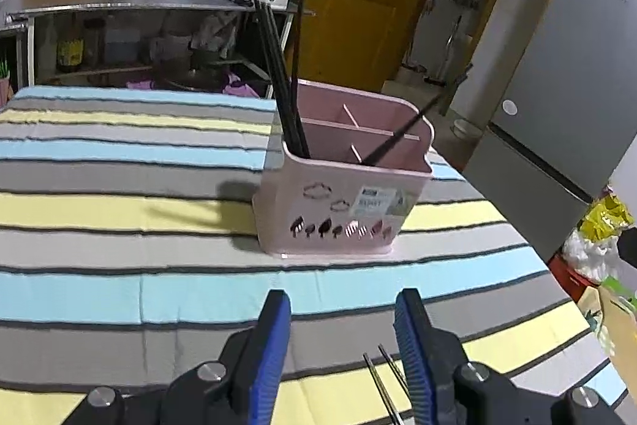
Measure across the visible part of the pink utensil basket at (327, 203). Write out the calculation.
Actual size ≈ 16.8 cm
Edges: (328, 253), (362, 91)
Apparent size = √((362 - 328)² + (253 - 91)²) = 166 px
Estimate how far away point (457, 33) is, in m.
3.862
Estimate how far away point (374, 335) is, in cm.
31.1
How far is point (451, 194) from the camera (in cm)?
54.6
